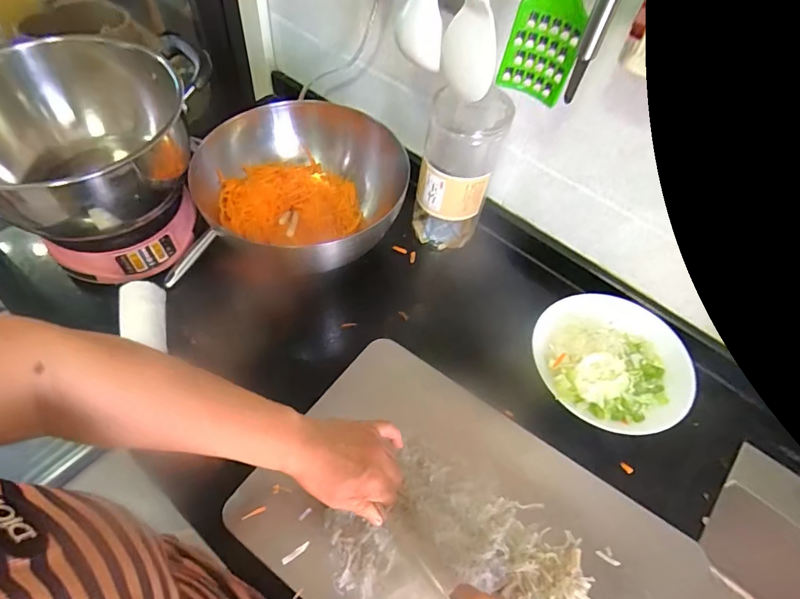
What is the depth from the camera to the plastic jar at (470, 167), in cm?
57.9
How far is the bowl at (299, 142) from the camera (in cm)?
58.4
